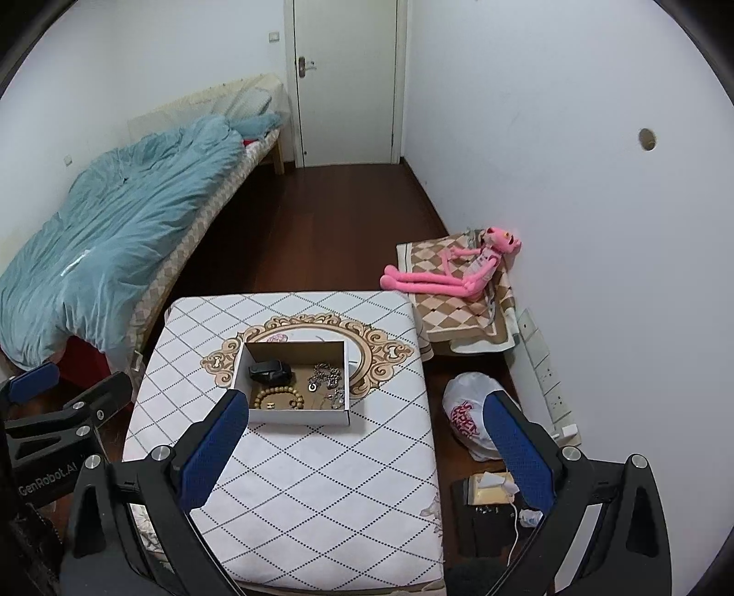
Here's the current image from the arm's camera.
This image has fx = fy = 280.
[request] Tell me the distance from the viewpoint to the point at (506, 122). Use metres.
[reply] 0.699 metres from the camera.
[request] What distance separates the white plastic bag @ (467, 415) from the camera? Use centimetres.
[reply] 69.0 centimetres or so.
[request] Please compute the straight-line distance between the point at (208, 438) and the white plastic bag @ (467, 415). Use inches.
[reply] 28.9 inches or so.
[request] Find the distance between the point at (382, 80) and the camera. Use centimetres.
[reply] Looks like 170.4 centimetres.
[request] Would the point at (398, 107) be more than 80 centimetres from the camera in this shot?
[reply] Yes.
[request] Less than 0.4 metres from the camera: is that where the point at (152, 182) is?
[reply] No.
